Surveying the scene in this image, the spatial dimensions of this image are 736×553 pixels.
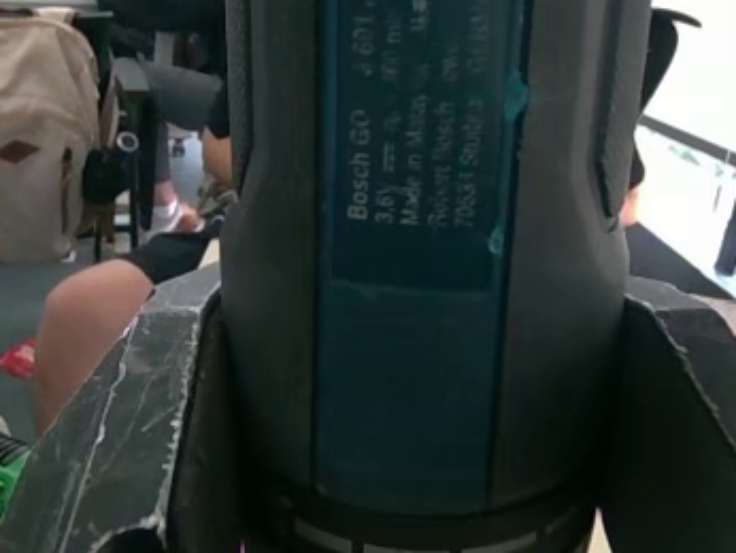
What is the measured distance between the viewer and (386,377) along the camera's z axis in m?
0.071

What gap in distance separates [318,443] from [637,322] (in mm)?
31

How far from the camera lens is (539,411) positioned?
0.243 feet

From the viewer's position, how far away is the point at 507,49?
60 millimetres

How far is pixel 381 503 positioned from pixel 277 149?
0.032 m

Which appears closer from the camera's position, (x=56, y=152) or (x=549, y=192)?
(x=549, y=192)

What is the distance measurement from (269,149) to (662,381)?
0.125 feet

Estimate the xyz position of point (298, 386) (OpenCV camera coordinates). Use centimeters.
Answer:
(-0.6, 0.9, 7.3)

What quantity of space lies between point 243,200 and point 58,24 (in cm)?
126.3

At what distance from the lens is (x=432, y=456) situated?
7.4cm

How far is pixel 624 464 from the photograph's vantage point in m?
0.081

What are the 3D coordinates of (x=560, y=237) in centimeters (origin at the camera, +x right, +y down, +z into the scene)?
(1.5, -0.3, 6.7)

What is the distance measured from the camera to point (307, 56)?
61mm

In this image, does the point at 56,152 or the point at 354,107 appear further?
the point at 56,152

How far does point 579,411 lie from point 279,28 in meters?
0.042

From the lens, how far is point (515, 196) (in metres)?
0.064

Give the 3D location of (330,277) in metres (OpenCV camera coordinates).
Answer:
(-0.003, 0.000, 0.067)

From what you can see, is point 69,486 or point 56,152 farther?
point 56,152

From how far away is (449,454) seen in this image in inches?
2.90

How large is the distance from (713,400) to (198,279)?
0.157 feet

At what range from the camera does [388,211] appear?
0.211 feet
